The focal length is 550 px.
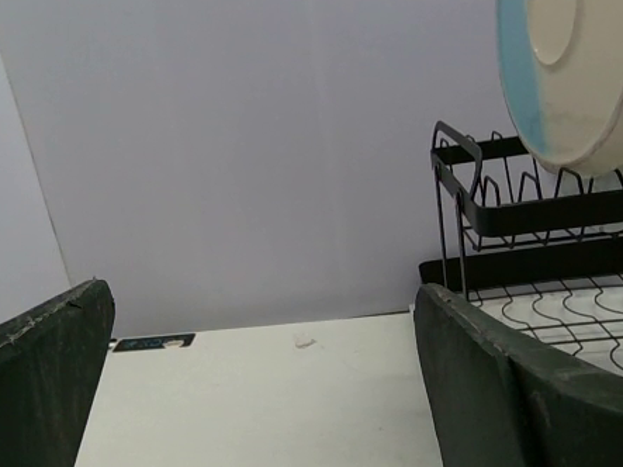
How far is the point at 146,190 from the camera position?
2.336ft

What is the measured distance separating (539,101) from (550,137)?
0.027 meters

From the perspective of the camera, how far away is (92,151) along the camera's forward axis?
0.695 m

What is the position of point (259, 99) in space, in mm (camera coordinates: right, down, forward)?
(-64, -165, 675)

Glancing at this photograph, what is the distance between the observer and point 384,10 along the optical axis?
0.641 meters

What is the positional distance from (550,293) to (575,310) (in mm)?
51

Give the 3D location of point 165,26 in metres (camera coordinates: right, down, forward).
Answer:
(-0.174, -0.247, 0.646)

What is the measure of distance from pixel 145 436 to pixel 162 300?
0.243m

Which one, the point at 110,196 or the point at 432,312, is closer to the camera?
the point at 432,312

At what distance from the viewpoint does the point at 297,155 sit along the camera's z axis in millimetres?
697

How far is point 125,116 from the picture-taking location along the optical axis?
26.79 inches

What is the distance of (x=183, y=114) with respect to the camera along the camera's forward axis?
0.680 meters

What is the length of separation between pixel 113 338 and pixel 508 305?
0.535m

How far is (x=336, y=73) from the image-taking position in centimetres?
66.4

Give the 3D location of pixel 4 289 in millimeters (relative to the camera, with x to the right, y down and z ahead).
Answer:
(-354, 64, 614)

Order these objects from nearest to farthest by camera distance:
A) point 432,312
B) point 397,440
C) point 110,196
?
point 432,312, point 397,440, point 110,196

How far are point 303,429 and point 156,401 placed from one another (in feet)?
0.593

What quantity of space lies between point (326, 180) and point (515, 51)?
346 mm

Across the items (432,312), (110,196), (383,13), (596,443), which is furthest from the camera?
(110,196)

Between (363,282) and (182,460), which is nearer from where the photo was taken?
(182,460)

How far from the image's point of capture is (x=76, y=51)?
654 mm

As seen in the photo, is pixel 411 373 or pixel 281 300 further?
pixel 281 300

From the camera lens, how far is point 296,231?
72.9cm
